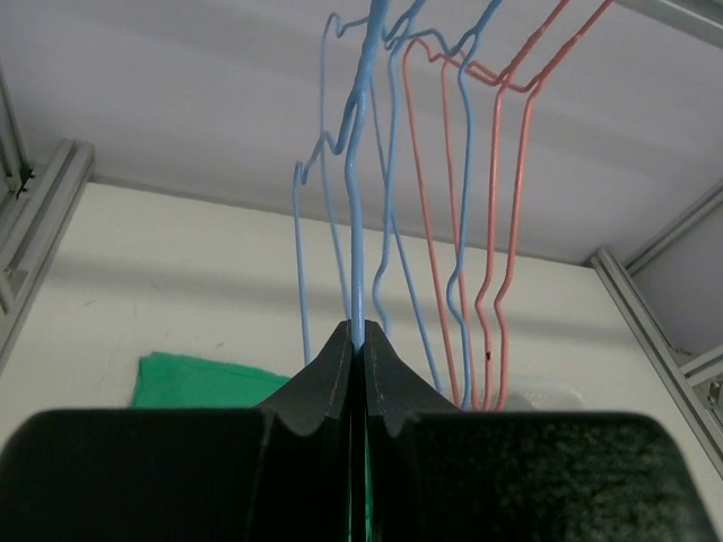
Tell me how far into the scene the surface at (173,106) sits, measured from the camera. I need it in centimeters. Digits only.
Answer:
61.8
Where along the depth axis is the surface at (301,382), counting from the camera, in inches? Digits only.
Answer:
3.6
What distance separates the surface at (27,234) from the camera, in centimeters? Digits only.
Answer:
52.8
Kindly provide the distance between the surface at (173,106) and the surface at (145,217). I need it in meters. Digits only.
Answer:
0.164
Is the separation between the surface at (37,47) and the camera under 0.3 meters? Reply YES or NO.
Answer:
NO
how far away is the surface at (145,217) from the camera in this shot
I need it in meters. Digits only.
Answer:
0.648
